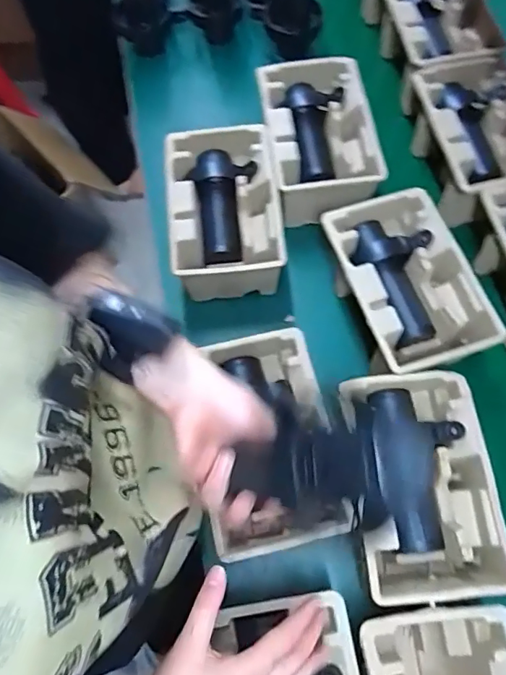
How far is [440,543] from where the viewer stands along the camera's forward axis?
49.8 cm

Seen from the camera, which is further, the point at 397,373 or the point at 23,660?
the point at 397,373

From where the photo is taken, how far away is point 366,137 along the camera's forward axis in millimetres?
662

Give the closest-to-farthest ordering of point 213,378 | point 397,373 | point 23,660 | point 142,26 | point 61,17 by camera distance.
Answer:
point 23,660
point 213,378
point 397,373
point 142,26
point 61,17

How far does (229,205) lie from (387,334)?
279mm

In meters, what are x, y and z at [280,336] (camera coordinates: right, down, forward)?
(0.032, -0.001, 0.558)

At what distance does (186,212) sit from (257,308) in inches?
6.62

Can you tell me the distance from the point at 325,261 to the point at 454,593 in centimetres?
43.3

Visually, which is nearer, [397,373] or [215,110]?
[397,373]

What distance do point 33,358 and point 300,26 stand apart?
2.584 feet

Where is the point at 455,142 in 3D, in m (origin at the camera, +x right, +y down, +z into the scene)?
(0.271, -0.261, 0.645)

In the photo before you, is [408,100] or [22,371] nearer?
[22,371]

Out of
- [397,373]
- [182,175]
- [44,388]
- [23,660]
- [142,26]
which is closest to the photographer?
[23,660]

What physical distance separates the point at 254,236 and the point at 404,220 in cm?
20.5

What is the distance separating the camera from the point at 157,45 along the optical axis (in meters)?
0.85

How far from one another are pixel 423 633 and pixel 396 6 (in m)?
0.88

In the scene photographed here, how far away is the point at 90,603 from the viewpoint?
0.25 metres

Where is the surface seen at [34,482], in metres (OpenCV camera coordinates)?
(-0.108, 0.071, 0.237)

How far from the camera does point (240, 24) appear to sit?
2.737 ft

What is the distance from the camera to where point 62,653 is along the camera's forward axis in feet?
0.76

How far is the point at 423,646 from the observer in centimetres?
52.2

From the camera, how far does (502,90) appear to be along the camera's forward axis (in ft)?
2.27

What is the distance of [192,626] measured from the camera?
0.36 m
